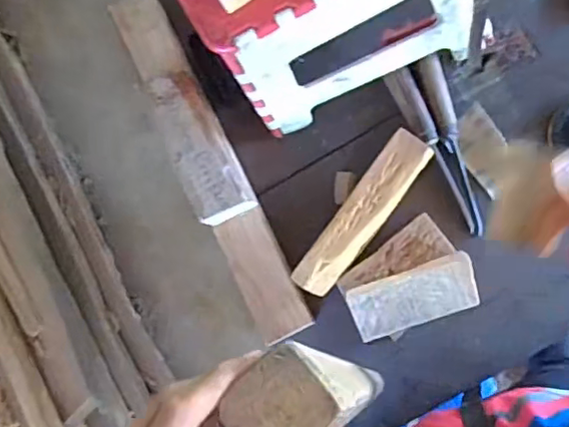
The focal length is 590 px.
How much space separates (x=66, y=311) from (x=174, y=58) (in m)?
0.83

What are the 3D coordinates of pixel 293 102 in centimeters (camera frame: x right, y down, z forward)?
(1.6, -12.7, 67.6)

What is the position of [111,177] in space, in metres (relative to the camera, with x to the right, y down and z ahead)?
(-0.473, -0.102, 1.794)

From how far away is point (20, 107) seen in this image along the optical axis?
155.0 cm

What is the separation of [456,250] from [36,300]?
1031 mm

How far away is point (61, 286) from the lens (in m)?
1.42

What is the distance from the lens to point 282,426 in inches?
10.46

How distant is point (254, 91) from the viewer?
2.060ft

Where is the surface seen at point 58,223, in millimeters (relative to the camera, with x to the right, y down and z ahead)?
(-503, 22, 1469)

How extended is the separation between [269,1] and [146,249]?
1325mm

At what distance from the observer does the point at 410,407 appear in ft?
2.16

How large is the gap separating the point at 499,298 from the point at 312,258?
0.21 m

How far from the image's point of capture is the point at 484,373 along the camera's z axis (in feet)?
2.10

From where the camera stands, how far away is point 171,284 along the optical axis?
167.7 cm

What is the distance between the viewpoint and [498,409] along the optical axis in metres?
0.50

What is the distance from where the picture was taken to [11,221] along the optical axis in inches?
56.29
